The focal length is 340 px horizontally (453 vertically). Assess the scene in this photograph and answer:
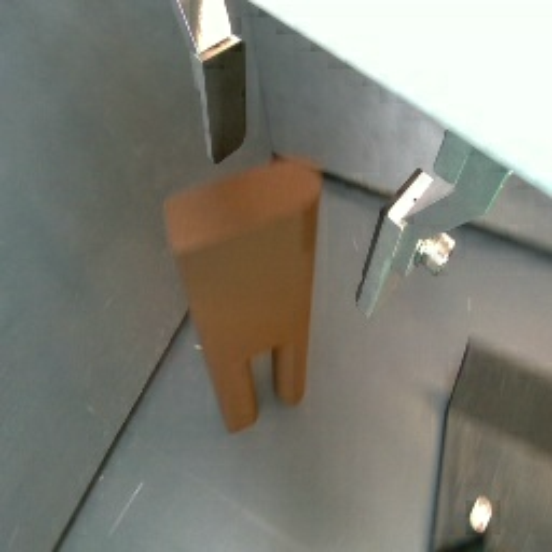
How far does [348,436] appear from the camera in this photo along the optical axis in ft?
0.78

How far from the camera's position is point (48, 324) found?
217 millimetres

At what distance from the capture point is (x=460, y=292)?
0.953ft

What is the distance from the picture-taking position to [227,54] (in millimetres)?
111

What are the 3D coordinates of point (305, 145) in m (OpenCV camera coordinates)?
(0.039, -0.108, 0.366)

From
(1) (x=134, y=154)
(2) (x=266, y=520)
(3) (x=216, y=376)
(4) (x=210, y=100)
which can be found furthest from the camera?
(1) (x=134, y=154)

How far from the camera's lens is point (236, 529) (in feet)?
0.70

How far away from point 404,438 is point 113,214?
244 mm

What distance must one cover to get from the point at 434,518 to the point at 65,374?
246 mm

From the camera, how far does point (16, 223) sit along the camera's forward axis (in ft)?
0.69

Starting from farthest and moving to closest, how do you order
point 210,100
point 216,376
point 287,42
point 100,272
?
1. point 287,42
2. point 100,272
3. point 216,376
4. point 210,100

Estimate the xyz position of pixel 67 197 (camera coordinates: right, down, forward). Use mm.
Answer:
(-140, -42, 232)

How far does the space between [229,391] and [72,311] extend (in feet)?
0.39

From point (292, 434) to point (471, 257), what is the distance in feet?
0.68

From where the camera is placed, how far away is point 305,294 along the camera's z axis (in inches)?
6.63

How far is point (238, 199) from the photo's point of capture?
0.13 m

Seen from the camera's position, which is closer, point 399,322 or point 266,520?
point 266,520

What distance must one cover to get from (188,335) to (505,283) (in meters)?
0.28

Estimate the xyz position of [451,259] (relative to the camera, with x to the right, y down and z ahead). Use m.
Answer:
(0.167, -0.013, 0.307)

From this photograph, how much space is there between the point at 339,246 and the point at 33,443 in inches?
10.23

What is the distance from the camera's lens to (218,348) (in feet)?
0.56

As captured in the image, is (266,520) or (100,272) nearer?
(266,520)

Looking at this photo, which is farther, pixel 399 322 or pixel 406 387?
pixel 399 322
